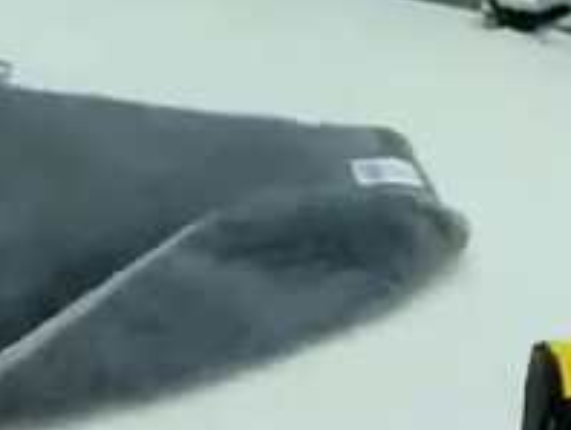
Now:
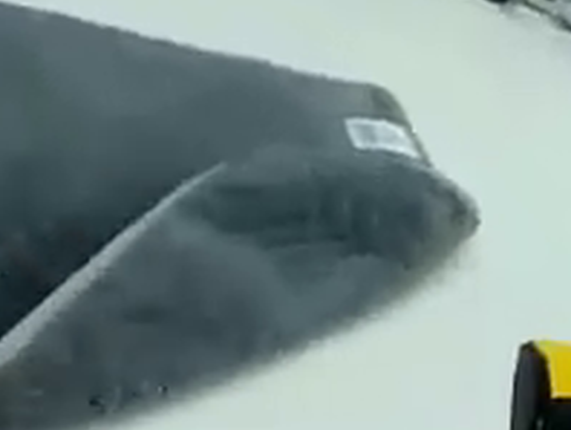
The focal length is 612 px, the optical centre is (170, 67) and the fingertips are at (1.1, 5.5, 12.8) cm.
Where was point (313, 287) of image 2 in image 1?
[303, 298]
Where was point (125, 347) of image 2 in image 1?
[130, 350]
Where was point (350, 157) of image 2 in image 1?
[346, 191]
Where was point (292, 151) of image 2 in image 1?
[287, 191]
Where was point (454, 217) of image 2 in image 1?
[440, 233]
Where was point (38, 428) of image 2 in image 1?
[59, 410]
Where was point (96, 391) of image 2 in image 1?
[107, 381]
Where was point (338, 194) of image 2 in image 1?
[326, 222]
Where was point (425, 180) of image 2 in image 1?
[410, 204]
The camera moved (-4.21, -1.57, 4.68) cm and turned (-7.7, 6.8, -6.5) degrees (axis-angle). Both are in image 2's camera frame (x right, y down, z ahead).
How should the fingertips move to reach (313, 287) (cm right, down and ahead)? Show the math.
Same point in image 1: (303, 298)
Lens distortion: noticeable, but triangulation still works here
With the camera's turn undone = (303, 298) rotated by (7.7, -6.8, 6.5) degrees = (204, 214)
Parallax in x = 204 - 313 = -109 px
Pixels from centre = 204 - 170 = 34 px
Depth = (focal length * move right - pixels from centre * move ahead) / parallax = (612 * (-4.21) - 34 * 4.68) / (-109) = (-2576.52 - 159.12) / (-109) = -2735.64 / (-109) = 25.1 cm
Right of the camera ≈ 6.3 cm
Down from the camera ≈ 9.6 cm
From the fingertips = (right, down, depth) - fingertips = (6.3, 9.6, 25.1) - (1.1, 5.5, 12.8) = (5.2, 4.1, 12.3) cm
Would closing now pinch that exact spot? no
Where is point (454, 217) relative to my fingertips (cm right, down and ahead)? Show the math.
Same point in image 1: (440, 233)
Lens distortion: noticeable, but triangulation still works here
With the camera's turn undone = (440, 233) rotated by (7.7, -6.8, 6.5) degrees = (337, 166)
Parallax in x = 337 - 454 = -117 px
Pixels from centre = 337 - 170 = 167 px
Depth = (focal length * move right - pixels from centre * move ahead) / parallax = (612 * (-4.21) - 167 * 4.68) / (-117) = (-2576.52 - 781.56) / (-117) = -3358.08 / (-117) = 28.7 cm
Right of the camera ≈ 14.8 cm
Down from the camera ≈ 7.8 cm
From the fingertips = (right, down, depth) - fingertips = (14.8, 7.8, 28.7) - (1.1, 5.5, 12.8) = (13.7, 2.3, 15.9) cm
Would closing now pinch that exact spot? no
